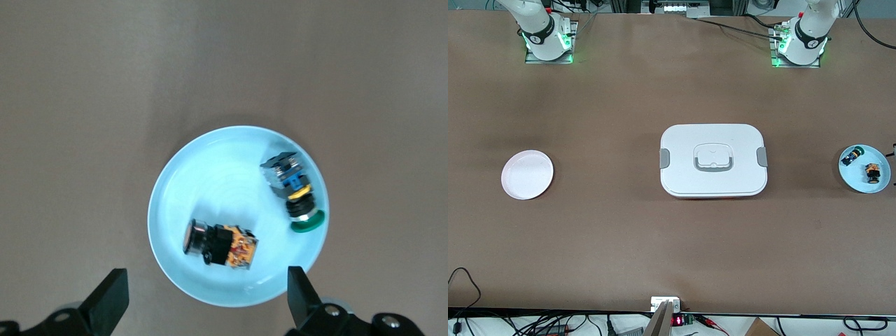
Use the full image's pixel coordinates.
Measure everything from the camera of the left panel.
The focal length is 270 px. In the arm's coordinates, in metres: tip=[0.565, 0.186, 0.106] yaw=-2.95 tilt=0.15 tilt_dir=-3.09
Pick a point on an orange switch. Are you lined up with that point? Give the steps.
Orange switch: at (221, 245)
Spot straight below the gripper: (200, 225)
Gap right in the image ≈ 0.019 m
Gap up in the image ≈ -0.019 m
Image right, in the arm's axes = (cos(yaw), sin(yaw)) = (cos(-2.95), sin(-2.95)) = (-0.982, -0.190)
Image up, in the arm's axes = (-sin(yaw), cos(yaw)) = (0.190, -0.982)
Move = gap right × image right + gap up × image up = 0.019 × (-0.982, -0.190) + (-0.019) × (0.190, -0.982) = (-0.022, 0.015) m
Target = tip + move = (0.565, 0.186) + (-0.022, 0.015) = (0.543, 0.201) m
Length of the move = √((-0.022)² + 0.015²) = 0.027 m
Lined up (within 0.02 m)? 0.027 ≥ 0.02, so no
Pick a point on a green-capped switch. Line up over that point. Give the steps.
Green-capped switch: at (294, 193)
Spot straight below the gripper: (200, 225)
Gap right in the image ≈ 0.090 m
Gap up in the image ≈ 0.028 m
Image right, in the arm's axes = (cos(yaw), sin(yaw)) = (cos(-2.95), sin(-2.95)) = (-0.982, -0.190)
Image up, in the arm's axes = (-sin(yaw), cos(yaw)) = (0.190, -0.982)
Move = gap right × image right + gap up × image up = 0.090 × (-0.982, -0.190) + 0.028 × (0.190, -0.982) = (-0.083, -0.045) m
Target = tip + move = (0.565, 0.186) + (-0.083, -0.045) = (0.482, 0.141) m
Length of the move = √((-0.083)² + (-0.045)²) = 0.094 m
Lined up before moving (within 0.02 m)? 0.094 ≥ 0.02, so no
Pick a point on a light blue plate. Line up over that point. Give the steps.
Light blue plate: at (168, 203)
Spot straight below the gripper: (200, 225)
Gap right in the image ≈ -0.030 m
Gap up in the image ≈ 0.019 m
Image right, in the arm's axes = (cos(yaw), sin(yaw)) = (cos(-2.95), sin(-2.95)) = (-0.982, -0.190)
Image up, in the arm's axes = (-sin(yaw), cos(yaw)) = (0.190, -0.982)
Move = gap right × image right + gap up × image up = -0.030 × (-0.982, -0.190) + 0.019 × (0.190, -0.982) = (0.033, -0.013) m
Target = tip + move = (0.565, 0.186) + (0.033, -0.013) = (0.598, 0.173) m
Length of the move = √(0.033² + (-0.013)²) = 0.035 m
Lined up before moving (within 0.02 m)? 0.035 ≥ 0.02, so no
